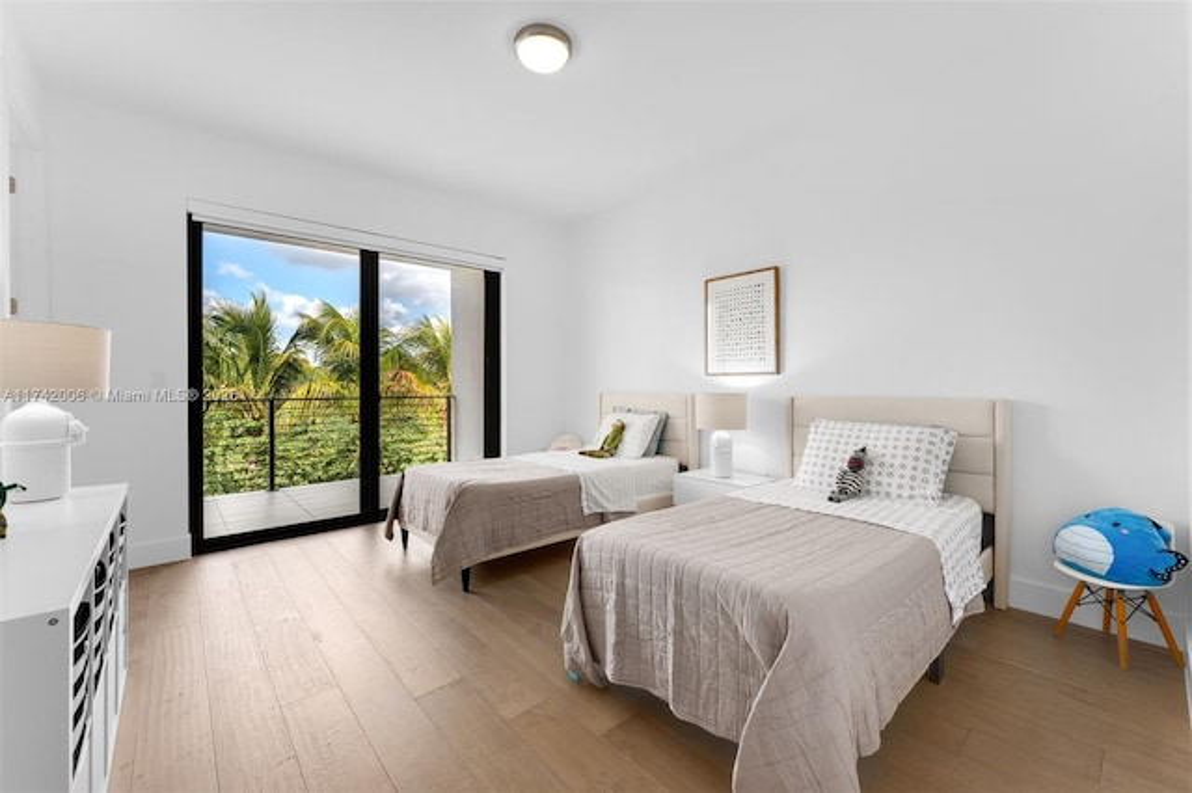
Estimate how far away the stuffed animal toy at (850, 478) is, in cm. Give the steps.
Edge pixels: (865, 447), (840, 502)
True size ≈ 30.5 cm
Size in pixels = √((865 − 840)² + (502 − 447)²) = 60 px
Focal length ≈ 520 px
Depth = focal length × true size ÷ size in pixels = 520 × 30.5 ÷ 60 = 264.3 cm
